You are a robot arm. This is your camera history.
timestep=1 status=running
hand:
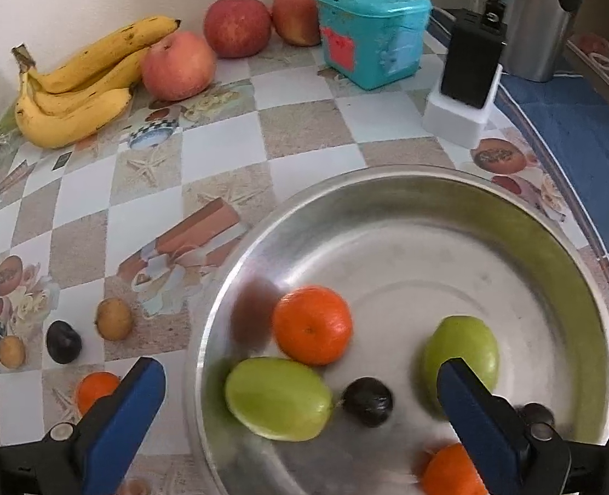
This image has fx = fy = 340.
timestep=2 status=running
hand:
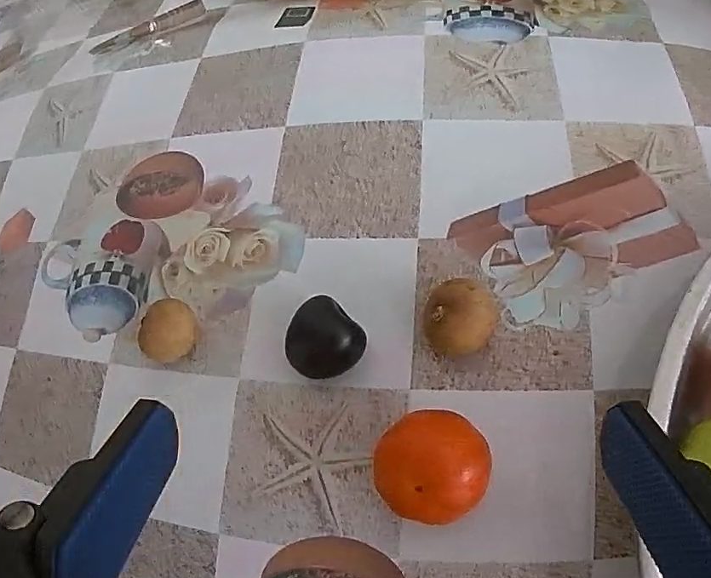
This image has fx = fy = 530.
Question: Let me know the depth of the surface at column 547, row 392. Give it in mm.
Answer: ~172 mm.

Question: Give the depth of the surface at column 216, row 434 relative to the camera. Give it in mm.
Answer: ~190 mm.

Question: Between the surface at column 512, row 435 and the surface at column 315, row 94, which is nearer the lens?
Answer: The surface at column 512, row 435.

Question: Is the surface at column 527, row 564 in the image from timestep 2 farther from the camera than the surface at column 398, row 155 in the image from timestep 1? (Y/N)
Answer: N.

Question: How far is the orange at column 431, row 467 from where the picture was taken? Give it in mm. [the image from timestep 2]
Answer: ~144 mm.

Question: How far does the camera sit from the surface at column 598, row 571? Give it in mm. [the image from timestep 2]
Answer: ~143 mm.

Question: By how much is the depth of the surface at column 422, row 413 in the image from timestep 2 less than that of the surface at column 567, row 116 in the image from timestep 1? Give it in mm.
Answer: 93 mm.

